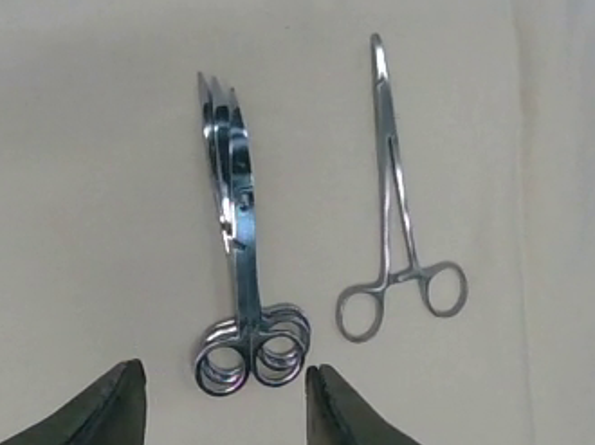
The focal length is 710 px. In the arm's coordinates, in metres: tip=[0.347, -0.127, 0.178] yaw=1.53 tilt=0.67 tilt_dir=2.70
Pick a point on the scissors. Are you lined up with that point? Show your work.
Scissors: pixel (390, 170)
Going straight down, the gripper lands at: (131, 235)
Error right in the image ≈ 0.118 m
Error up in the image ≈ 0.024 m
Image right, in the arm's axes = (cos(yaw), sin(yaw)) = (cos(1.53), sin(1.53)) = (0.041, 0.999)
Image up, in the arm's axes = (-sin(yaw), cos(yaw)) = (-0.999, 0.041)
Move = error right × image right + error up × image up = 0.118 × (0.041, 0.999) + 0.024 × (-0.999, 0.041) = (-0.019, 0.119) m
New position = tip + move = (0.347, -0.127) + (-0.019, 0.119) = (0.328, -0.008) m
Distance to move = √((-0.019)² + 0.119²) = 0.121 m
Lined up (within 0.02 m)? 0.121 ≥ 0.02, so no
